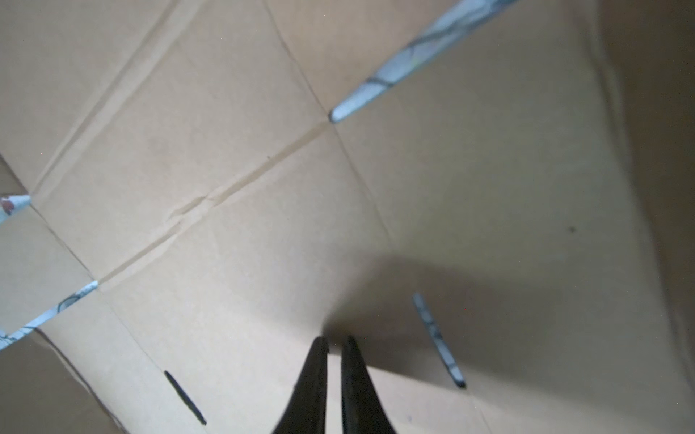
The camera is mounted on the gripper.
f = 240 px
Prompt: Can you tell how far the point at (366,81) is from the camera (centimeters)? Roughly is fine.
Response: 7 cm

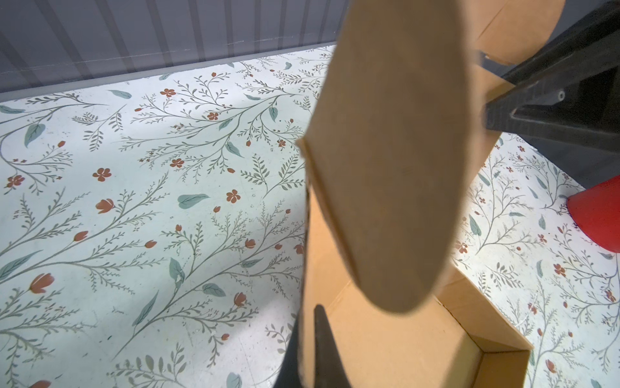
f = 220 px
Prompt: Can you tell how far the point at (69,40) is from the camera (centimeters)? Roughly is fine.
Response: 29 cm

